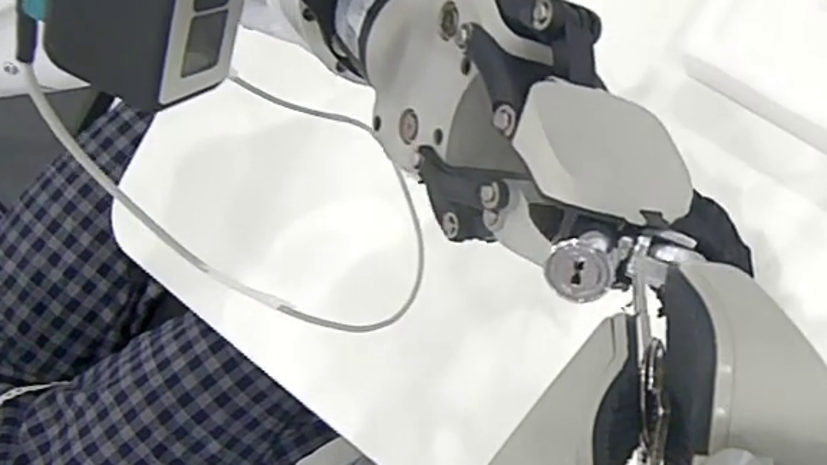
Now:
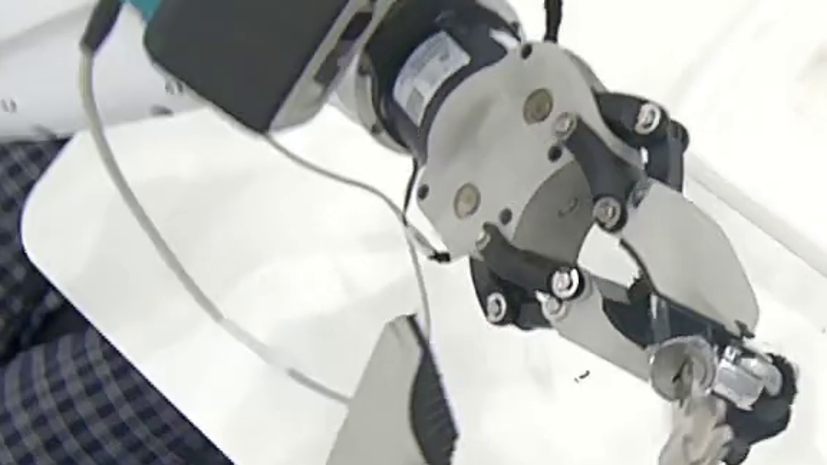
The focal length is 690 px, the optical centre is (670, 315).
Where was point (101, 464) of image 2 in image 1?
[210, 431]
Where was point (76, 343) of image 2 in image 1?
[177, 325]
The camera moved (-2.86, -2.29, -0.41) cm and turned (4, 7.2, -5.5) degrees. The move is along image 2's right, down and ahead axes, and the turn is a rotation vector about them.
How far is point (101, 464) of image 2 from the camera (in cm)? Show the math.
Match in image 1: (210, 431)
Lens distortion: too large to triangulate
Depth ≈ 56.7 cm
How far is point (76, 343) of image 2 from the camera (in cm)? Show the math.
Match in image 1: (177, 325)
Lens distortion: too large to triangulate
Depth ≈ 58.0 cm
